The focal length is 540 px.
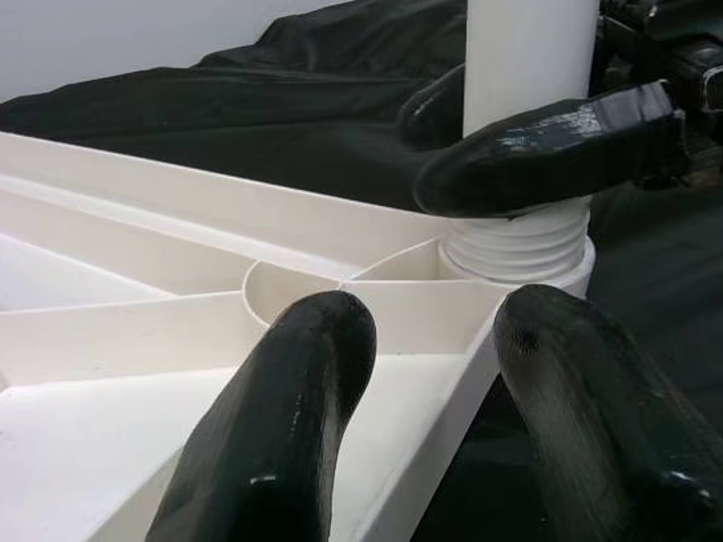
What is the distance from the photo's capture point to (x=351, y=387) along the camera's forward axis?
89 millimetres

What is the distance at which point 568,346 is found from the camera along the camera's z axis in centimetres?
7.2

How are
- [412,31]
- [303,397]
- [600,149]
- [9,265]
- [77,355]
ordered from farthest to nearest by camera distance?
[412,31], [9,265], [77,355], [600,149], [303,397]

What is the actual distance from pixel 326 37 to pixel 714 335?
579 millimetres

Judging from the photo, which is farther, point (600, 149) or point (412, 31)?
point (412, 31)

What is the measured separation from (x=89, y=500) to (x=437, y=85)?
173 millimetres

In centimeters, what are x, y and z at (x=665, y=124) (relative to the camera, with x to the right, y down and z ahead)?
(7.9, -3.8, 13.8)

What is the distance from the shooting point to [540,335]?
0.258 feet

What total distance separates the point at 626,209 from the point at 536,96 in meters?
0.155

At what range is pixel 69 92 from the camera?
0.513 metres

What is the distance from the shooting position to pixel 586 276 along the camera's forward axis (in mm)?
183

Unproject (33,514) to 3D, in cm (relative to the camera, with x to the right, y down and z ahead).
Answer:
(-9.1, 6.8, 15.5)

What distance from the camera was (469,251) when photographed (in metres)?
0.179

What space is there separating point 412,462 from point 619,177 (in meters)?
0.094

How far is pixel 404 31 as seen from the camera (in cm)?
60.3

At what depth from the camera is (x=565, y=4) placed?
0.139m

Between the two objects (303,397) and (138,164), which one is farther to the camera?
(138,164)

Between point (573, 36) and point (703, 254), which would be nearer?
point (573, 36)

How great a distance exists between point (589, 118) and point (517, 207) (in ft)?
0.097

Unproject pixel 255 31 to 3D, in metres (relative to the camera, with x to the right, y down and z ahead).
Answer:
(-0.133, -0.302, 0.691)

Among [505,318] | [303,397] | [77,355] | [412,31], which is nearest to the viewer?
[303,397]

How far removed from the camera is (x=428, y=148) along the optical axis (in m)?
0.205

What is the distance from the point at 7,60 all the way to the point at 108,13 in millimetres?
108
